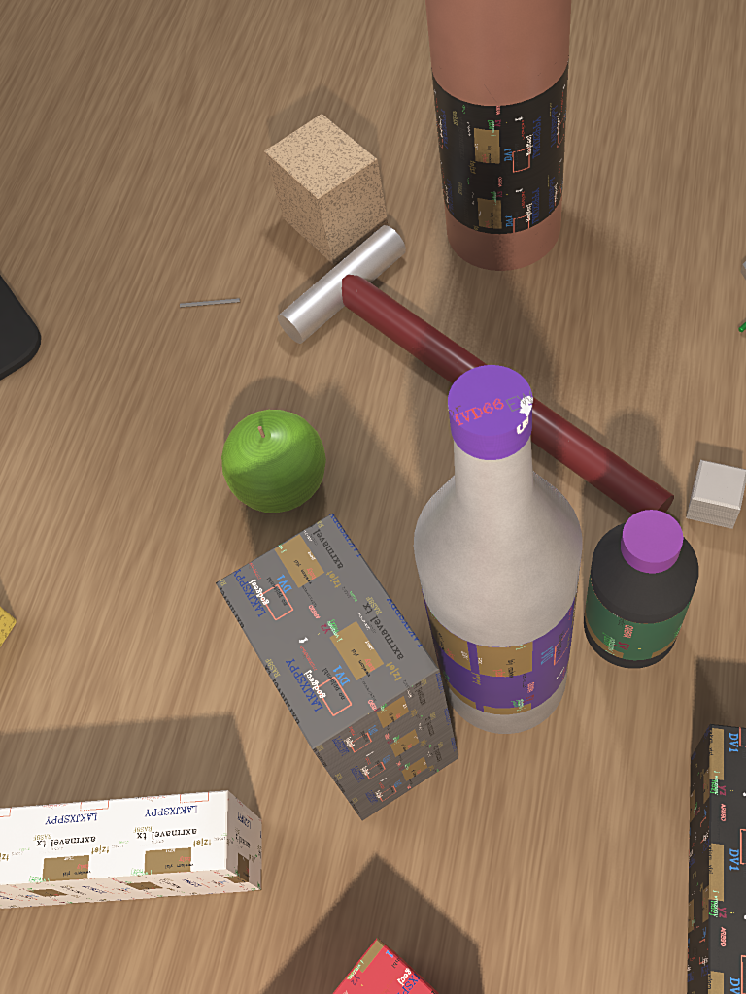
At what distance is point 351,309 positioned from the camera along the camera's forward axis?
29.88 inches

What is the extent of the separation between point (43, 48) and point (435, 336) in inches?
21.19

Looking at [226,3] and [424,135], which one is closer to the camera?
[424,135]

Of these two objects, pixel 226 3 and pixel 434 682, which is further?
pixel 226 3

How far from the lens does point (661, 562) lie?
0.514 metres

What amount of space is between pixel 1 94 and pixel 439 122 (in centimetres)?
48.4

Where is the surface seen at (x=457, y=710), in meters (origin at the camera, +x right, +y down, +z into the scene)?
(0.051, 0.127, 0.608)

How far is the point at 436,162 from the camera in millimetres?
835

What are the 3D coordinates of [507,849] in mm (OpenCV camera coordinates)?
(76, 199, 576)

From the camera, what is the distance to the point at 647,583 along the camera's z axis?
1.742 feet

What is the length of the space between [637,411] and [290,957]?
1.345ft

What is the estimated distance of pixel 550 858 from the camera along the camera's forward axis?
57.1 centimetres

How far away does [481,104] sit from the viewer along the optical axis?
25.19 inches

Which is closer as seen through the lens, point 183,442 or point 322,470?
point 322,470

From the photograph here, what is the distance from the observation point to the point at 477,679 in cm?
52.7

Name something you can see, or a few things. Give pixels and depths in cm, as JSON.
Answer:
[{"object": "box", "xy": [345, 664], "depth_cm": 46.8}, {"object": "bottle", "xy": [498, 562], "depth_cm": 42.5}]

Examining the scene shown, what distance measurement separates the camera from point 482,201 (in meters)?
0.714

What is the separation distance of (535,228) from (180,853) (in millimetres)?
487
